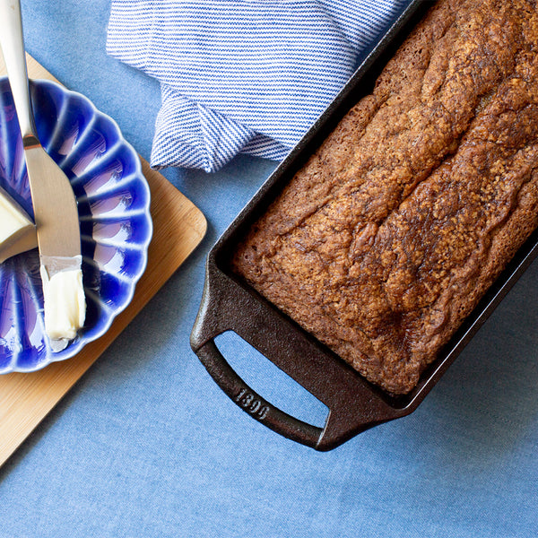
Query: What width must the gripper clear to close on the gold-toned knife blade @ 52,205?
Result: Approximately 23 mm.
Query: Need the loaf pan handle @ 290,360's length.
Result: Approximately 101 mm.
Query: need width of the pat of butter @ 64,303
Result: Approximately 22 mm.
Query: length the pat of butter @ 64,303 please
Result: Approximately 37 mm.
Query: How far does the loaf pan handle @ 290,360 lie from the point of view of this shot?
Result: Approximately 363 mm.
